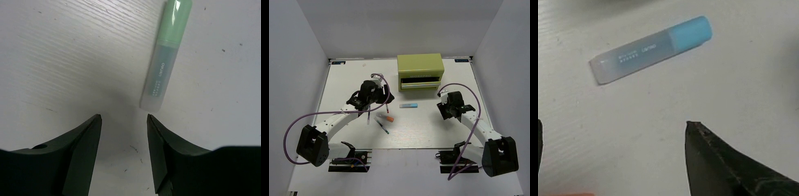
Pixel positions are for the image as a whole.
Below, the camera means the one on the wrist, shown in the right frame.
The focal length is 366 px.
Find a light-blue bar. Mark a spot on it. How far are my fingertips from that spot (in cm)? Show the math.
Where the fingertips would meet: pixel (611, 129), depth ~ 14.9 cm
Light-blue bar: pixel (652, 50), depth ~ 30.9 cm
Forward = object depth - fingertip depth = 30.9 - 14.9 = 16.0 cm
Right of the fingertips ~ 2.9 cm
Down from the fingertips ~ -4.8 cm
Straight-line distance = sqrt(forward**2 + right**2 + down**2) = sqrt(16.0**2 + 2.9**2 + (-4.8)**2) = 17.0 cm
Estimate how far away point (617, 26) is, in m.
0.312
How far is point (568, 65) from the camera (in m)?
0.291
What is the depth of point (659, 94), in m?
0.327
